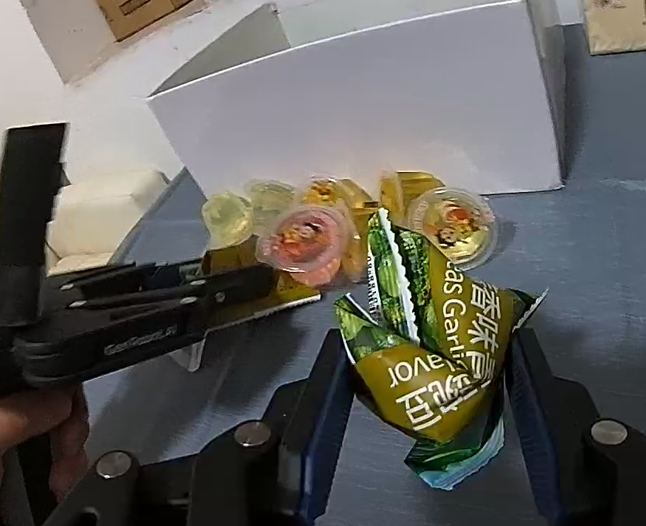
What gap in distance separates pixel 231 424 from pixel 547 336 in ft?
0.552

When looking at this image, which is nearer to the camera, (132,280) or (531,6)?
(531,6)

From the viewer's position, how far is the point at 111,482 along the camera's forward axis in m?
0.071

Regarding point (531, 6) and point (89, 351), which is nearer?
point (89, 351)

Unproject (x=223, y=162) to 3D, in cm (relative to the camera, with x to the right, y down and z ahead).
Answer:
(-7.8, -7.4, 35.4)

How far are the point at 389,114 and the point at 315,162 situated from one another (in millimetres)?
70

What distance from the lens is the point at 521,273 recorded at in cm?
22.9

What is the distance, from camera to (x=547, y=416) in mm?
77

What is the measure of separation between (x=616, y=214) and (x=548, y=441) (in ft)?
0.664

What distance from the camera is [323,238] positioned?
255 mm

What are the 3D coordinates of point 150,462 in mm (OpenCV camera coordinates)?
(-106, 116, 252)

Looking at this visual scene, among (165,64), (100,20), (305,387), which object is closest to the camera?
(305,387)

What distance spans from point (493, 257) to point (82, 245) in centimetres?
119.2

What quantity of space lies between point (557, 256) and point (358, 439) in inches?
5.36

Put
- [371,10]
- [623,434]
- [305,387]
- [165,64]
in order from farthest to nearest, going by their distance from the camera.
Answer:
[165,64] > [371,10] > [305,387] > [623,434]

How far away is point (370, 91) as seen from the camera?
254 millimetres

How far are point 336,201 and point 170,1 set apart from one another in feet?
2.696

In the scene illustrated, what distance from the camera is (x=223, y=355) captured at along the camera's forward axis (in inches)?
11.27

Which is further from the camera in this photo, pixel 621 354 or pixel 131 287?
pixel 131 287

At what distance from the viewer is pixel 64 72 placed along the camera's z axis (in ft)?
2.899

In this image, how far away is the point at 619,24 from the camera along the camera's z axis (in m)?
0.307

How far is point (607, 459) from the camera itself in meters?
0.062

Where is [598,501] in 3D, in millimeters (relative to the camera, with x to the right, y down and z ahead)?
(40, 39, 59)
